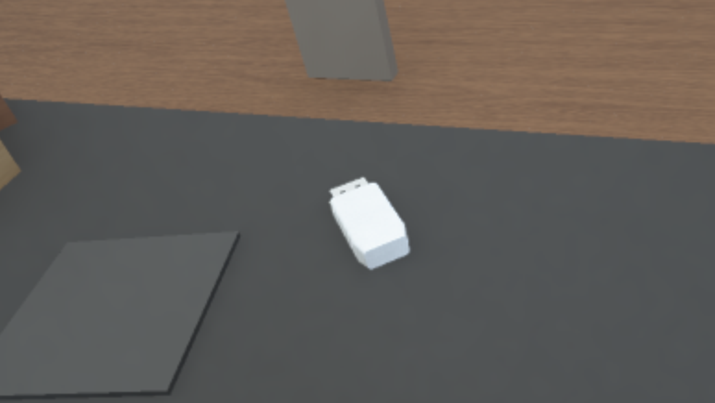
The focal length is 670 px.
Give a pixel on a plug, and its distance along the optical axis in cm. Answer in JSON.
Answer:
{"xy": [368, 222], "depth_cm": 23.4}

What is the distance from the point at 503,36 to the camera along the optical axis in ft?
6.65

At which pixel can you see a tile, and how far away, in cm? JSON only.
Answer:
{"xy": [106, 320], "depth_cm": 23.8}

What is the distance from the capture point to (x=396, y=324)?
0.21m

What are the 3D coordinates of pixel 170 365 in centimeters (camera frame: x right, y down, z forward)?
(-5.7, 5.0, 21.4)

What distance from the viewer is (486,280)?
0.21m

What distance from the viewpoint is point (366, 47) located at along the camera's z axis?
1.90 meters

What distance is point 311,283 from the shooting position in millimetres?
232

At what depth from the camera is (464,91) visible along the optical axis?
5.955 feet

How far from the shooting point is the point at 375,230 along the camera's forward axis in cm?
23.0

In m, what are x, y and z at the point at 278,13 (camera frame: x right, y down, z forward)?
(-0.282, -0.685, 2.529)

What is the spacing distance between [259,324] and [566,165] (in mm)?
127

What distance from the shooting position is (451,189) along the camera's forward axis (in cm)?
25.5
